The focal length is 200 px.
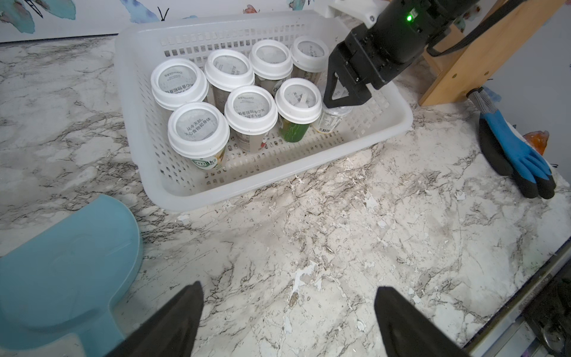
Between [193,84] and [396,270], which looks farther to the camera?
[396,270]

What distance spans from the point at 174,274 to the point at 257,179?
0.164 meters

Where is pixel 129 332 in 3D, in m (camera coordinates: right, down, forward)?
(-0.177, 0.156, 0.221)

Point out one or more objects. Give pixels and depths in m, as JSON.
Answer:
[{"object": "flat-lidded yogurt cup", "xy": [332, 118], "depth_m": 0.325}, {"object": "teal plastic scoop", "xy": [62, 263], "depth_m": 0.233}, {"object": "blue glove", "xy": [512, 148], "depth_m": 0.424}, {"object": "white perforated basket", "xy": [398, 124], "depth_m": 0.274}]

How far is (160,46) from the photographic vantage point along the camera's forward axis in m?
0.284

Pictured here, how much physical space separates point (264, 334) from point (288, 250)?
0.096 meters

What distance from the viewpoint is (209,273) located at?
257mm

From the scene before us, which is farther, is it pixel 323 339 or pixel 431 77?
pixel 431 77

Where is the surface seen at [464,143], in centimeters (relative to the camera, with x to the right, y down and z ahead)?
(38.9, -8.0, 44.2)

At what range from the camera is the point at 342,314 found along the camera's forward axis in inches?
10.41

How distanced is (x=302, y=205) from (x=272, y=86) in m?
0.186

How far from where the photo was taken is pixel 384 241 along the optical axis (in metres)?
0.316

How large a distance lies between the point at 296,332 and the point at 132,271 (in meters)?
0.205

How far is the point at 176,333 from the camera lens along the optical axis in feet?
0.247

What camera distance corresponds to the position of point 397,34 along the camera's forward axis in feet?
0.645

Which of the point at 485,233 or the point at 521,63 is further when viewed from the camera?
the point at 521,63

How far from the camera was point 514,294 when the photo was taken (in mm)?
325

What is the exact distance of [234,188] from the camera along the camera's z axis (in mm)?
197
